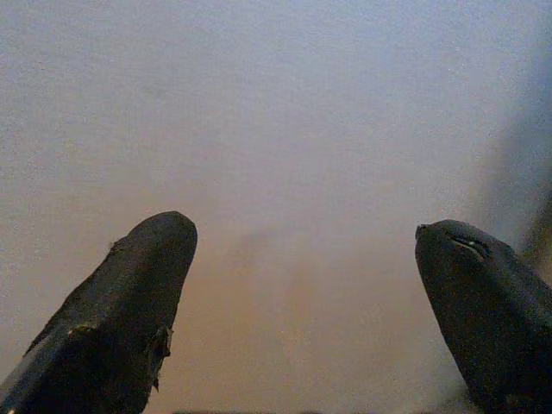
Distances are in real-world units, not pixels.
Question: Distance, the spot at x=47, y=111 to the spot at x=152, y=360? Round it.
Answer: About 16 cm.

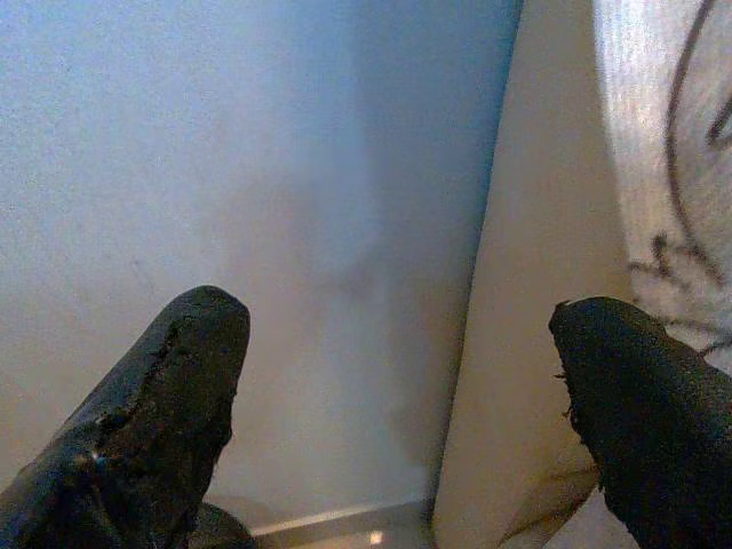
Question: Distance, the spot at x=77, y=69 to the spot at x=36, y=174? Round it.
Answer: About 7 cm.

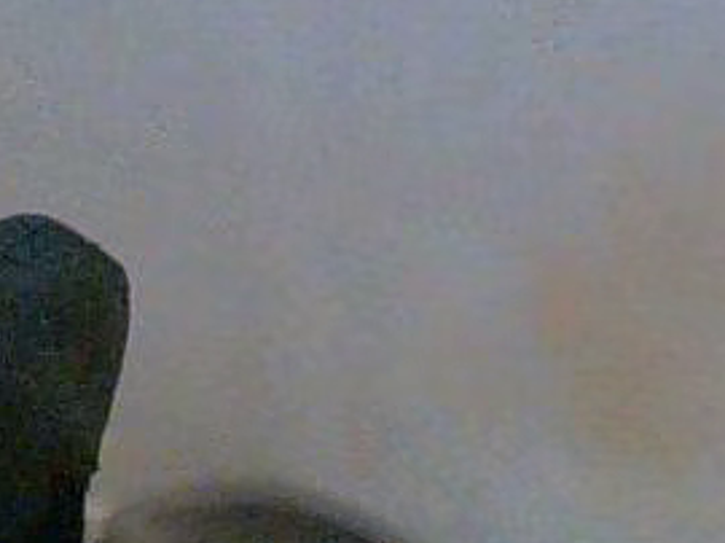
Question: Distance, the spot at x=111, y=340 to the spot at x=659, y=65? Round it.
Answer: About 21 cm.

